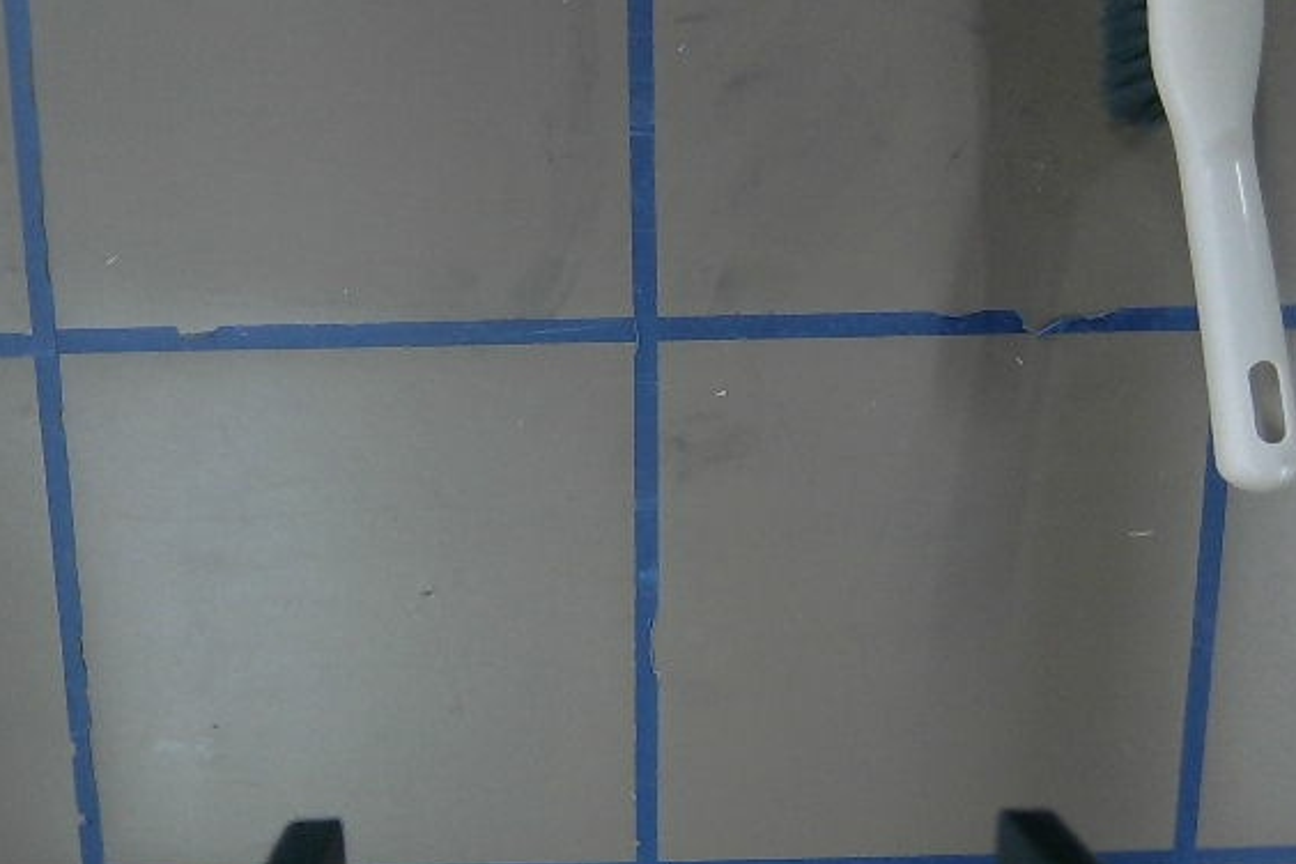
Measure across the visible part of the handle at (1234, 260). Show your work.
Real size ~ 12.4 cm
Endpoints: (1219, 137), (1263, 490)
Size in pixels = sqrt((1263 - 1219)**2 + (490 - 137)**2) = 356 px
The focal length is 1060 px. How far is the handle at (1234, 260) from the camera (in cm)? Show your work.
Distance = focal length * real size / size in pixels = 1060 * 12.4 / 356 = 36.9 cm
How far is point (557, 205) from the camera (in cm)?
42.6
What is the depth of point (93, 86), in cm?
41.7
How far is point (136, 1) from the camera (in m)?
0.412
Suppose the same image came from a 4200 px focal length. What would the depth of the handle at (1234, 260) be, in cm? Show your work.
Distance = focal length * real size / size in pixels = 4200 * 12.4 / 356 = 146.3 cm
